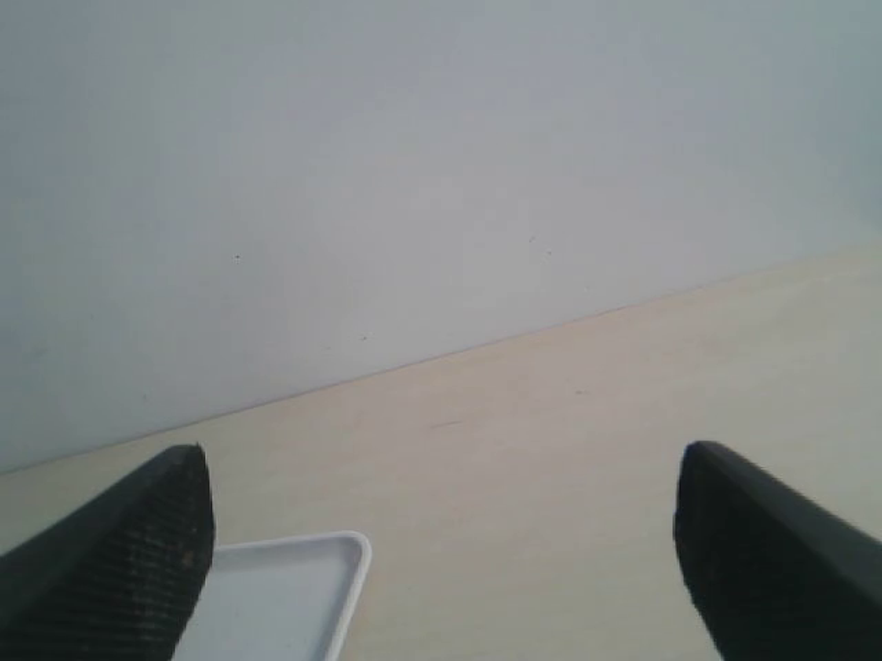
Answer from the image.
**Robot, how far up or down in your own frame do you need to shift to line up with the white tray @ (277,599)? Reply in plain English.**
Nudge it 10.5 inches down.

**L/R offset to the white tray @ (277,599) from the tips? Reply in plain English.**
Looks like 4.1 inches left.

**Along the gripper's forward direction, how far do the fingertips have left to the white tray @ (277,599)? Reply in plain English.**
The white tray @ (277,599) is 10.0 inches ahead.

